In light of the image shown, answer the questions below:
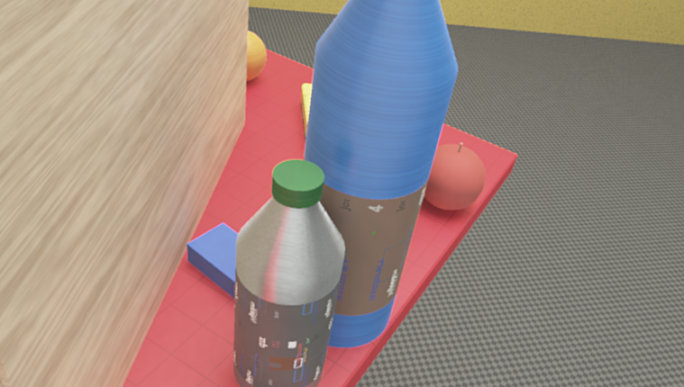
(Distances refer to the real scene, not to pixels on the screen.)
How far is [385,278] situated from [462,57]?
7.878 ft

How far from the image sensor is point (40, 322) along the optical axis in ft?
0.964

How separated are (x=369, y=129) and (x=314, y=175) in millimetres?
42

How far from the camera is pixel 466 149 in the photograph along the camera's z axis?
2.030 ft

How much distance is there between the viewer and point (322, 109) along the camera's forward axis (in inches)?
14.56

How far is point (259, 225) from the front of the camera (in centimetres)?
36.5

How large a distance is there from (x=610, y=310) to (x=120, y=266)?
4.927ft

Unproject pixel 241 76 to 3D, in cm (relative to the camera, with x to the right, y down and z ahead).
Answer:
(-10.8, -12.4, 65.2)

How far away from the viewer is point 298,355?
40.5 centimetres

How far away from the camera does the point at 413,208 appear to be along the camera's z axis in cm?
41.3

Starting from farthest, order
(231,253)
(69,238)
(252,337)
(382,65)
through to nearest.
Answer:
(231,253) > (252,337) > (382,65) > (69,238)

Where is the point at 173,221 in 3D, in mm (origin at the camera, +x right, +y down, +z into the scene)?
(-136, 23, 492)

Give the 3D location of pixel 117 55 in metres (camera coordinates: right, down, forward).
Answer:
(-0.121, -0.075, 0.330)

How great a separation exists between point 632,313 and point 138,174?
154.1cm

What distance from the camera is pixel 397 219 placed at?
40.7 cm

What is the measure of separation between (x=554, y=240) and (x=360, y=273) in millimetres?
1498

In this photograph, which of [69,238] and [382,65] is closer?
[69,238]

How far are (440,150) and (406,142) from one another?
25.8 centimetres

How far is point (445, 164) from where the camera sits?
1.973ft

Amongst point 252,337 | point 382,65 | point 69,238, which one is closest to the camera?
point 69,238

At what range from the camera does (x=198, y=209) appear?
1.862ft

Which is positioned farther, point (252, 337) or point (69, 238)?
point (252, 337)
